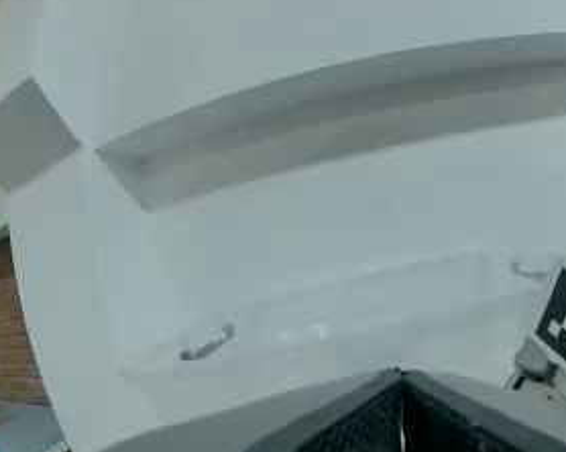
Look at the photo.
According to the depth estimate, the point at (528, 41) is 0.440 m from the camera.
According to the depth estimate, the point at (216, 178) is 0.809 m from the camera.
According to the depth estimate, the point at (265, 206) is 0.774 m from the camera.
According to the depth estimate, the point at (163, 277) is 0.878 m from the camera.
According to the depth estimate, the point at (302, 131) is 0.732 m from the camera.
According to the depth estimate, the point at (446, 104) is 0.621 m from the camera.
